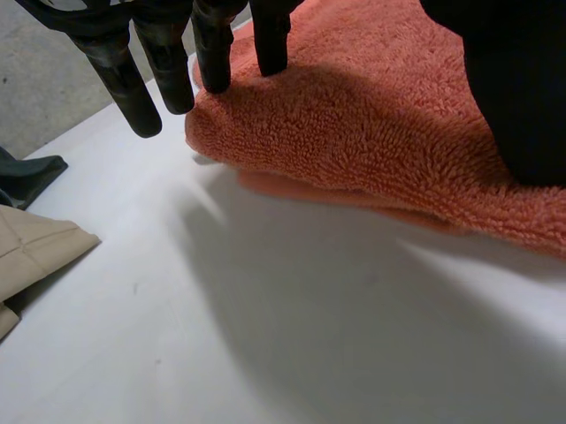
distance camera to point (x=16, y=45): 49.8 centimetres
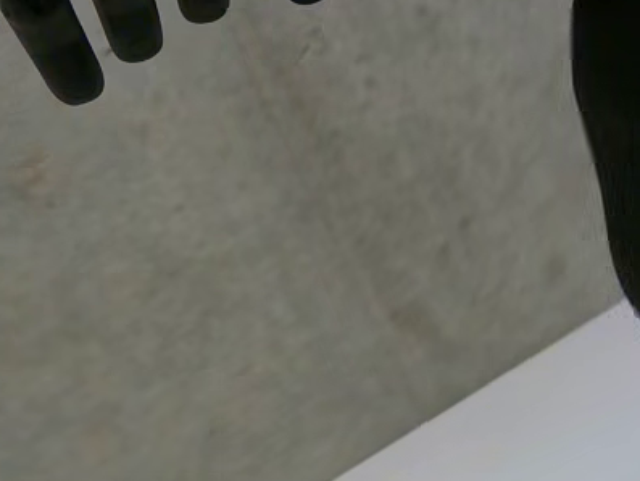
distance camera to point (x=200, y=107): 65.4 centimetres
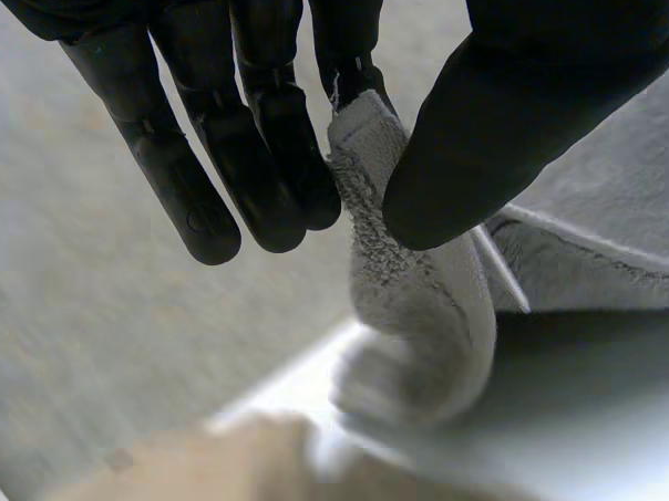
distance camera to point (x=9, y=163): 51.3 centimetres
